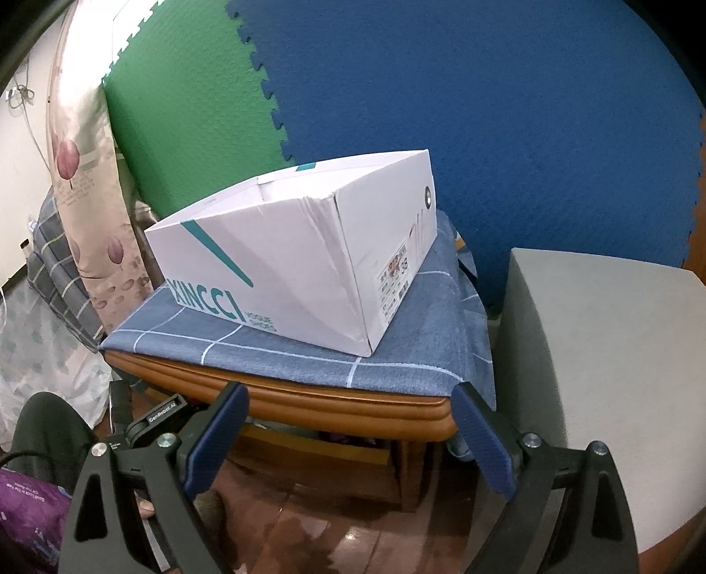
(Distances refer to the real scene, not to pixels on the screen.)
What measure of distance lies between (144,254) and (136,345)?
26.71 inches

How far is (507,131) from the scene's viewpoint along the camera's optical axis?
0.328m

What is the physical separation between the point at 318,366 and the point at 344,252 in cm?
8.0

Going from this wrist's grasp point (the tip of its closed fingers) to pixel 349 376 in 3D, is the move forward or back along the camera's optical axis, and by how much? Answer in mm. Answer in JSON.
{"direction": "forward", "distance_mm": 39}

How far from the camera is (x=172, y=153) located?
22.79 inches

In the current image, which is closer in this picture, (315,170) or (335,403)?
(335,403)

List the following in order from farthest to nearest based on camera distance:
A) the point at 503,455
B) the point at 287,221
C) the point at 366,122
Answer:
the point at 366,122
the point at 287,221
the point at 503,455

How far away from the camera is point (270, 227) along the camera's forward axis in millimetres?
154

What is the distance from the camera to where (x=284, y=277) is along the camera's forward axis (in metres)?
0.174

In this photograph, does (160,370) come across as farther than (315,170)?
No

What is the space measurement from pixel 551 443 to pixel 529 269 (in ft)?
0.745

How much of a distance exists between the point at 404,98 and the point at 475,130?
0.430ft

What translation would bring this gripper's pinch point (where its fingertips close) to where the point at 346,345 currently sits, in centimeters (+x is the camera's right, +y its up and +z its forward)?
(-0.2, 0.8, 5.8)

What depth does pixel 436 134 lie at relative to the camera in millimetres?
383

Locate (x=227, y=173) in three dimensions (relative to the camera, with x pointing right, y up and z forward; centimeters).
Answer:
(-30.1, 32.5, 57.1)

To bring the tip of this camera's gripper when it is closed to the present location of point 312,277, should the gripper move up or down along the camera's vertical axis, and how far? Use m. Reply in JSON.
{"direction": "up", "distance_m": 0.053}

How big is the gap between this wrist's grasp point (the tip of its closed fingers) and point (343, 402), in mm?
45

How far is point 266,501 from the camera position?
504mm

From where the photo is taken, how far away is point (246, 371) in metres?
0.188

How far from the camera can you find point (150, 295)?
15.08 inches

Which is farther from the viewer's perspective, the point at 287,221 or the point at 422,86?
the point at 422,86

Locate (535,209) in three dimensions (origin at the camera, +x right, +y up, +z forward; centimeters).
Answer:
(34.5, 17.6, 39.0)

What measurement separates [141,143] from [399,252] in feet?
3.114

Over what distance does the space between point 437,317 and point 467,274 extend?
0.287 metres

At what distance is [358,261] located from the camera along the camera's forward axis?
0.513 feet

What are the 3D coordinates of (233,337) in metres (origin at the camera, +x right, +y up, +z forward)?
(-0.102, -0.029, 0.227)

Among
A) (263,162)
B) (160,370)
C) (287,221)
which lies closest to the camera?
(287,221)
